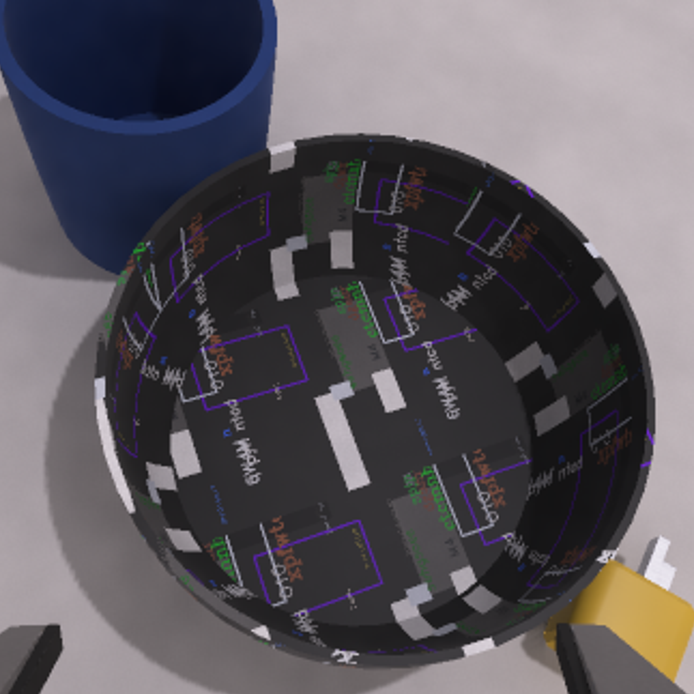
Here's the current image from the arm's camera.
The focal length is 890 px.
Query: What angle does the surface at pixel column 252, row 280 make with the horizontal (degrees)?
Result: 64°
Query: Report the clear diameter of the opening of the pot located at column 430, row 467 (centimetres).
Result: 16.2 cm
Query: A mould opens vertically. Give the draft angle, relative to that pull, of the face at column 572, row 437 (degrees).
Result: 18°
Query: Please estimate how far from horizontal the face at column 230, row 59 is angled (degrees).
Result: 89°
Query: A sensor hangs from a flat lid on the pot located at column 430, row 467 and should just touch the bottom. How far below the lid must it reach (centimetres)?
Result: 6.9 cm
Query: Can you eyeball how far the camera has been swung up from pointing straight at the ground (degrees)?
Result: 24°
